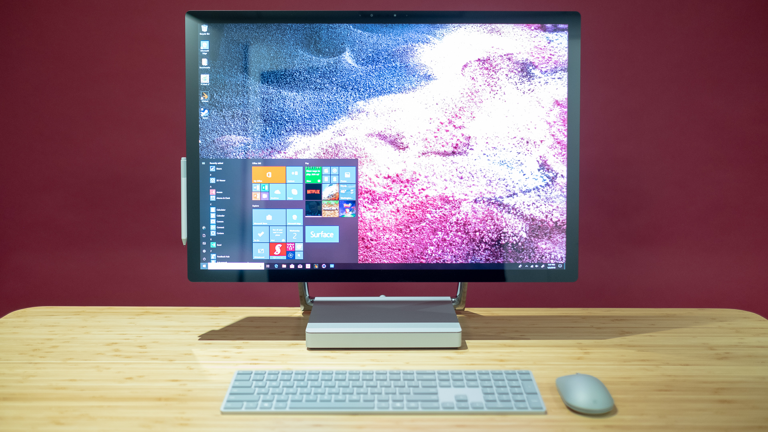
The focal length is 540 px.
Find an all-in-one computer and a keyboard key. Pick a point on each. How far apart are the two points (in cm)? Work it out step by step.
All-in-one computer: pixel (383, 158), depth ≈ 88.1 cm
Keyboard key: pixel (331, 405), depth ≈ 68.5 cm
Offset in the image plane ≈ 34.2 cm
Depth offset = 88.1 - 68.5 = 19.6 cm
Total distance = sqrt(offset in the image plane^2 + depth offset^2) = sqrt(34.2^2 + 19.6^2) = 39.4 cm
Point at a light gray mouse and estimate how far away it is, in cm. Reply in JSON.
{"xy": [585, 393], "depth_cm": 68.7}
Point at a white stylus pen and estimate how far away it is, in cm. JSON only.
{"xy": [183, 201], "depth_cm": 88.9}
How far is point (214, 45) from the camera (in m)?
0.873
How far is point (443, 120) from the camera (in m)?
0.876
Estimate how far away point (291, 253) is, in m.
0.894
